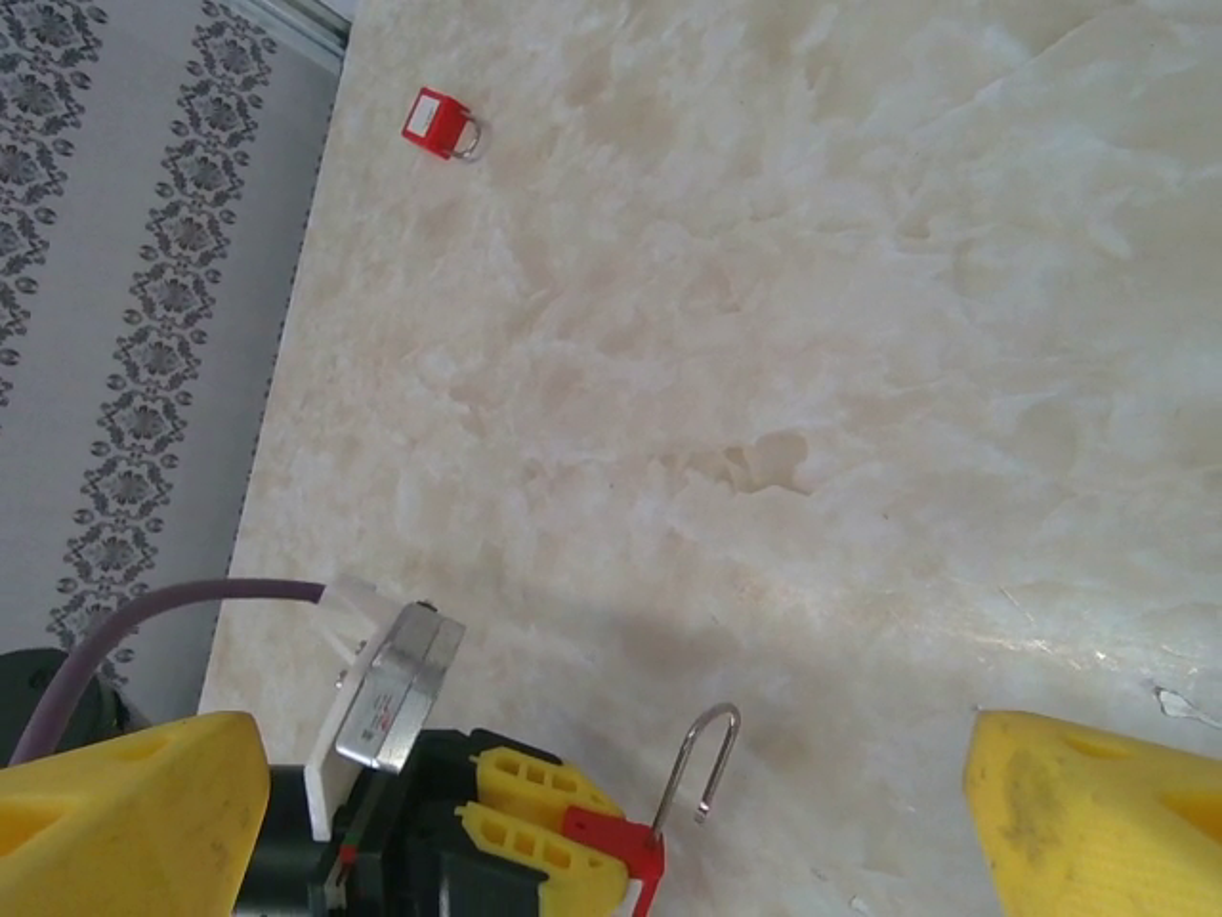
the red padlock seen at x=440, y=119, width
Round it. Tell me briefly.

Approximately 4 cm.

What is the depth value of the red padlock seen at x=440, y=119? Round it. Tell me briefly.

It's about 52 cm away.

